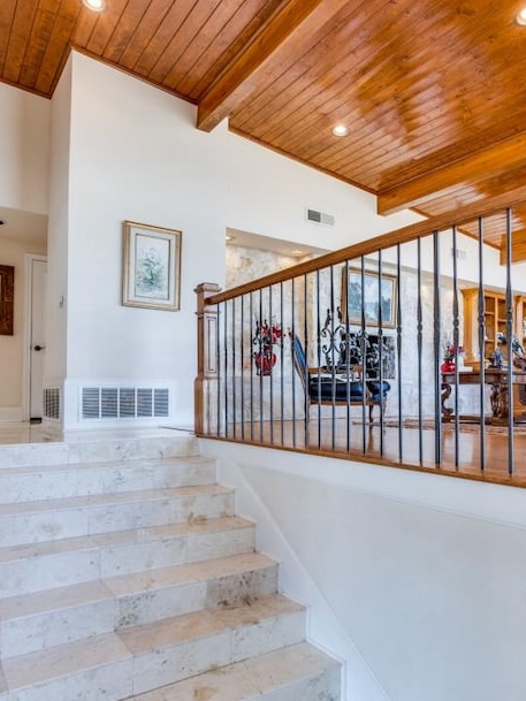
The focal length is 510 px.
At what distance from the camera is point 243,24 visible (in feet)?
13.0

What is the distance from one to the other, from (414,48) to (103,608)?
443 cm

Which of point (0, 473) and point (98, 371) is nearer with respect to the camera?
point (0, 473)

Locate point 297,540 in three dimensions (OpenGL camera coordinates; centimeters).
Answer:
(17, -94, -250)

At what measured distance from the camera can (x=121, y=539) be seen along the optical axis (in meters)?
2.48

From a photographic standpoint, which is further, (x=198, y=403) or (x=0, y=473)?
(x=198, y=403)

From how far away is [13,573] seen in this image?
217 centimetres

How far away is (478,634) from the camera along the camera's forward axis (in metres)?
1.65

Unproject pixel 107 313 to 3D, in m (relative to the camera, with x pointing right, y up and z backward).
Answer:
(-1.35, 0.32, -4.51)

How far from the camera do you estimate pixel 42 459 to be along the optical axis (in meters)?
2.94

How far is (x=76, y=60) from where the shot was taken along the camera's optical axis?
4473 millimetres

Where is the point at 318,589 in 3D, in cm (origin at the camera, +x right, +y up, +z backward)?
(26, -112, -235)

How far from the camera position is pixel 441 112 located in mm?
4967

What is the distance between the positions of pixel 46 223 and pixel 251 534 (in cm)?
399

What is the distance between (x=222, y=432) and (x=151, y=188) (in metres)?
2.56

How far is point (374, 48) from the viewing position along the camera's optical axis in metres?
4.14

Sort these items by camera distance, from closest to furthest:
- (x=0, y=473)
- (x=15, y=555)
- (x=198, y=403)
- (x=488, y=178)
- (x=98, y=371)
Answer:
(x=15, y=555), (x=0, y=473), (x=198, y=403), (x=98, y=371), (x=488, y=178)

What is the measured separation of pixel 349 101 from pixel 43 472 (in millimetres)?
4259

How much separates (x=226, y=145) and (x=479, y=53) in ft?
8.19

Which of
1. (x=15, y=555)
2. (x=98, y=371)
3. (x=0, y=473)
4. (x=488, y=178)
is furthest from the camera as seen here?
(x=488, y=178)

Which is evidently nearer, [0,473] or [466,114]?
[0,473]

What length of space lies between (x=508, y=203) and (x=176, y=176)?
3872 mm

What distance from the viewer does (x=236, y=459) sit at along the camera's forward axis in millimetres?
3047
